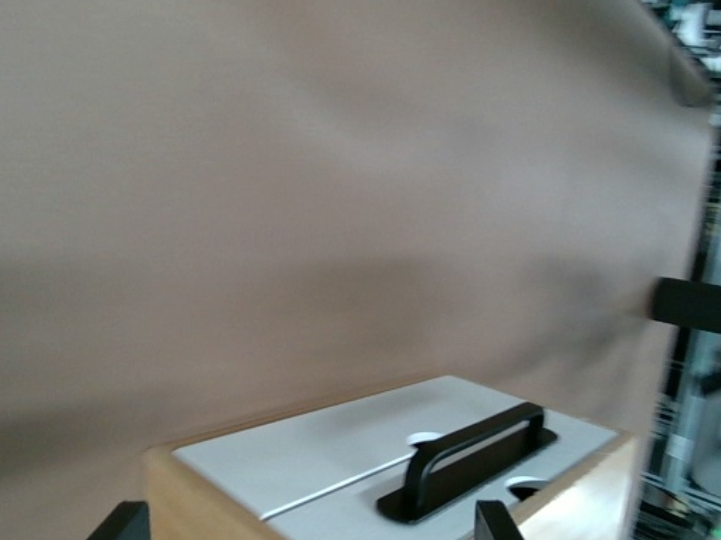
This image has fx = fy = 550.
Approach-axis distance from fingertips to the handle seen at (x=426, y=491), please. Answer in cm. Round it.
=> 15
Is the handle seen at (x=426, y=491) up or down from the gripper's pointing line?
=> down
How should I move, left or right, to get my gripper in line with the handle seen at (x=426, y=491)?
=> right
